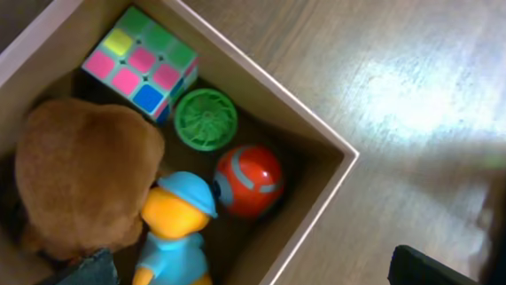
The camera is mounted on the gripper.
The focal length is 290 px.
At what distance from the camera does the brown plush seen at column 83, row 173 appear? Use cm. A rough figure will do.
The camera is 18 centimetres from the brown plush seen at column 83, row 173.
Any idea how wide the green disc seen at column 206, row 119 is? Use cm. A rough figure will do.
5 centimetres, roughly.
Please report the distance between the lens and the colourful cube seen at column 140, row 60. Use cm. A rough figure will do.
Around 20 centimetres.
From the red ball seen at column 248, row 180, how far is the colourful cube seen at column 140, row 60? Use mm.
My estimate is 118 millimetres.
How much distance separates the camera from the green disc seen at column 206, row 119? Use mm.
238 millimetres.
